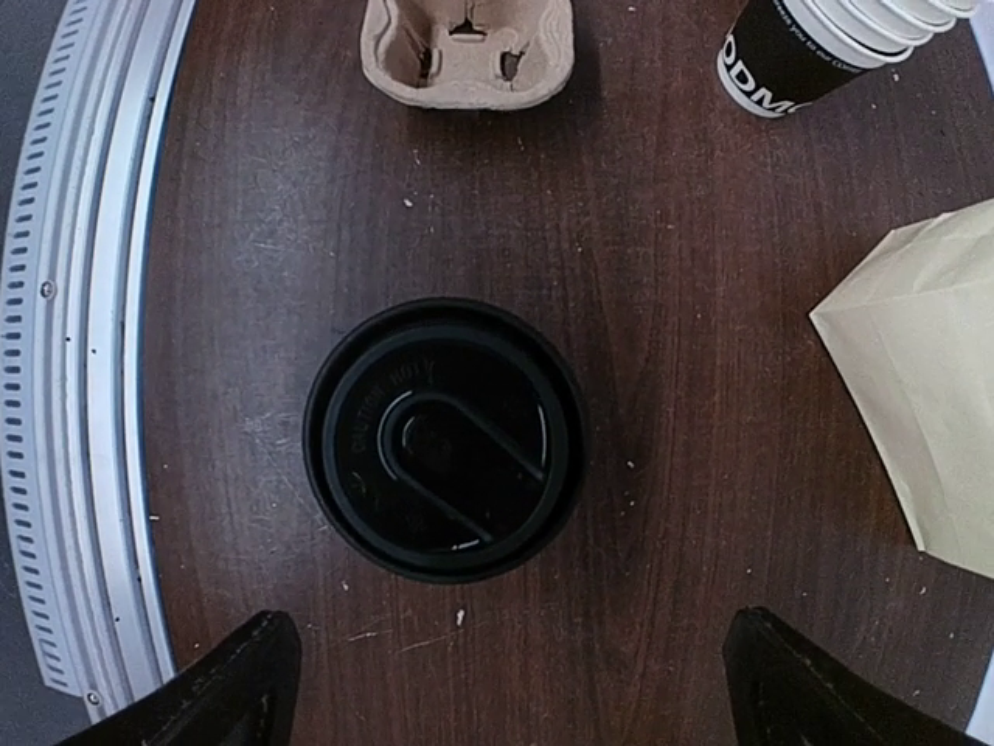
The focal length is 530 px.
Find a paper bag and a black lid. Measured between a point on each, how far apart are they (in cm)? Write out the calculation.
Paper bag: at (906, 327), depth ≈ 21.2 cm
Black lid: at (443, 423), depth ≈ 14.6 cm
Offset in the image plane ≈ 22.3 cm
Depth offset = 21.2 − 14.6 = 6.6 cm
Total distance = √(offset in the image plane² + depth offset²) = √(22.3² + 6.6²) = 23.3 cm
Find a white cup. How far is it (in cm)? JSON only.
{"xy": [861, 27], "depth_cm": 16.4}
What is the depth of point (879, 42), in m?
0.167
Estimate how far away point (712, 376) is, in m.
0.280
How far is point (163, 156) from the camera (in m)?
0.249
